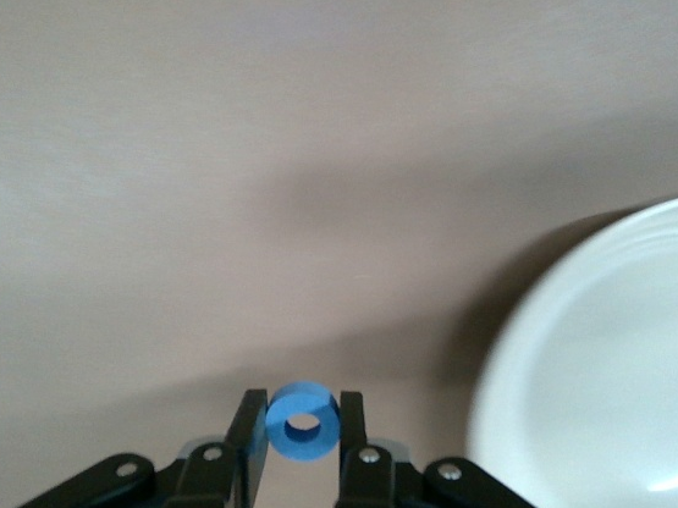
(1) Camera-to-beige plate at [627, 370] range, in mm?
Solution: Depth: 212 millimetres.
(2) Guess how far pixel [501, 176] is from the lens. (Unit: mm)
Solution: It's about 199 millimetres away.
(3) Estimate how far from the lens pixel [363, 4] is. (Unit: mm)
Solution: Around 186 millimetres.
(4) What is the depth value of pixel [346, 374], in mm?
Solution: Roughly 212 millimetres.
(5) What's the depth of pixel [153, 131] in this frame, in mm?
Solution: It's 191 millimetres away.
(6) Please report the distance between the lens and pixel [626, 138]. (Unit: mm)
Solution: Close to 199 millimetres.
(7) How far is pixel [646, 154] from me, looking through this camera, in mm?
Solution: 200 millimetres.
